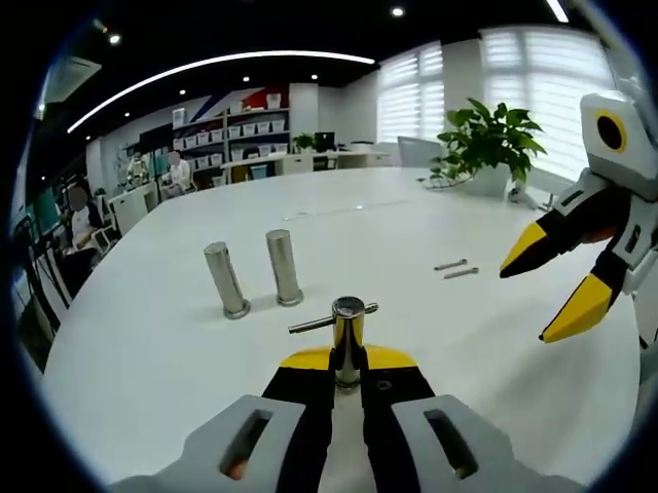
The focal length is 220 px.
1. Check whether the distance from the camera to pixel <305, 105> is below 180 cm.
No
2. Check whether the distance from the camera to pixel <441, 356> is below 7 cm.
No
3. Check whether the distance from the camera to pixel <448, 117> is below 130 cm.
Yes
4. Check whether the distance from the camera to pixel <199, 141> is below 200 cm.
No
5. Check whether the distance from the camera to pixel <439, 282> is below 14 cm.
No
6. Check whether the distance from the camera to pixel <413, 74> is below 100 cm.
No
